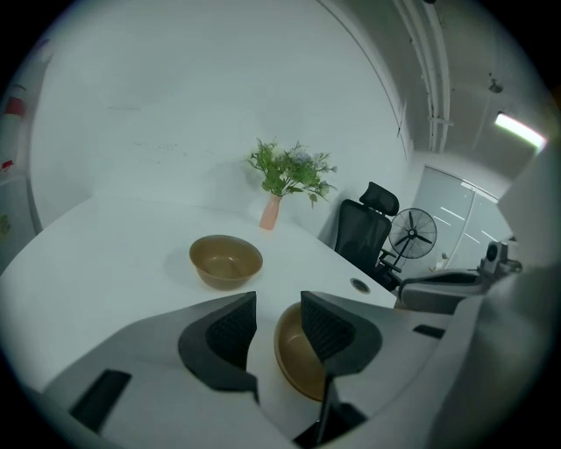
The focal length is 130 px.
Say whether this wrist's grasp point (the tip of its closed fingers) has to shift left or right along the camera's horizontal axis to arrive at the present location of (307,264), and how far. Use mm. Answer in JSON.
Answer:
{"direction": "right", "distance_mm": 69}

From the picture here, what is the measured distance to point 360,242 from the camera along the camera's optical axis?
923 millimetres

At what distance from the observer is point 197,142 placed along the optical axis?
0.368 meters

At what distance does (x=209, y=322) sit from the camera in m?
0.058

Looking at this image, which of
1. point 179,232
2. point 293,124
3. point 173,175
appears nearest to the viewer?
point 179,232

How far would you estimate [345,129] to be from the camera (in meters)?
0.671

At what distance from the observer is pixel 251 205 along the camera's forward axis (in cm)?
58.8

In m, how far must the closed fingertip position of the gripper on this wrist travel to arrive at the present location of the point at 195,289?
0.154

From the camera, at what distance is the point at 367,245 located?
92.7 cm

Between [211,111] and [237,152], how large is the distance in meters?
0.174

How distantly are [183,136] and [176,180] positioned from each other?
0.153m

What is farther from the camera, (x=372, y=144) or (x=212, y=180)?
(x=372, y=144)

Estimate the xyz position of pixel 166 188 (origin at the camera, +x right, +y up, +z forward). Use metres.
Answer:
(-0.400, 0.131, 0.377)

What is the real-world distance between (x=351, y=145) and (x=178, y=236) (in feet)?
3.429

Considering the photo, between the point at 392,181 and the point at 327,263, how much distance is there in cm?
195.1

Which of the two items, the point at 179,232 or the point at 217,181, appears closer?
the point at 179,232

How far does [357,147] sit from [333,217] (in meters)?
0.560

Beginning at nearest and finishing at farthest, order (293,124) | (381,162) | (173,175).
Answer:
(173,175)
(293,124)
(381,162)

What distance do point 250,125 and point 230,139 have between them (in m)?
0.097

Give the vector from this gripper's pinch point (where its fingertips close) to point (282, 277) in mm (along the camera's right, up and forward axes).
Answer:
(-2, -57, 161)

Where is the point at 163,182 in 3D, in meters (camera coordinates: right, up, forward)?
(-0.406, 0.150, 0.361)

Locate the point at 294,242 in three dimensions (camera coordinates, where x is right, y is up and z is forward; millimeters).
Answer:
(55, -60, 471)

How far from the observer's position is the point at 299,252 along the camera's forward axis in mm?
413

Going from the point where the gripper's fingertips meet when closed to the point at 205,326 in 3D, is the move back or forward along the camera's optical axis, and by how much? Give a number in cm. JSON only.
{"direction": "back", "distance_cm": 5.6}

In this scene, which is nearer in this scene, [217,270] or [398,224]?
[217,270]

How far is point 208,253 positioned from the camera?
21.8cm

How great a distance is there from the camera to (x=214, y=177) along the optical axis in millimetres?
454
